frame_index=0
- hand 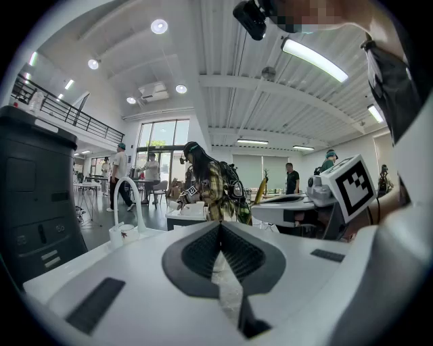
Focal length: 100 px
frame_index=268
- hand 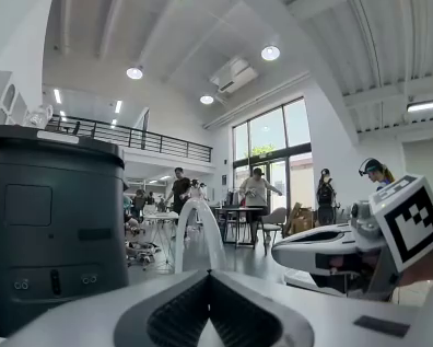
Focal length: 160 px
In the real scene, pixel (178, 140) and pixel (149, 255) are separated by 4.8 metres, point to point.
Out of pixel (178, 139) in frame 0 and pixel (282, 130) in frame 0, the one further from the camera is pixel (178, 139) in frame 0.
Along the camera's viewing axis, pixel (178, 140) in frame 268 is 6.2 metres out.
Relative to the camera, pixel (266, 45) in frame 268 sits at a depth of 3.9 metres.
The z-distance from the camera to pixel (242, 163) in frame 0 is 4.7 metres.
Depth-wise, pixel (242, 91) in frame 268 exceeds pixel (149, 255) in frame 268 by 3.7 metres.
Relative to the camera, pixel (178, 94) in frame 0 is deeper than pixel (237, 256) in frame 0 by 4.1 metres.
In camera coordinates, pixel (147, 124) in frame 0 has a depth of 5.0 metres.
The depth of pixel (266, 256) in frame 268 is 2.4 metres.
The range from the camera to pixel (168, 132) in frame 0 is 5.2 metres.
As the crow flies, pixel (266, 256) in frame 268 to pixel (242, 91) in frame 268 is 5.5 metres.
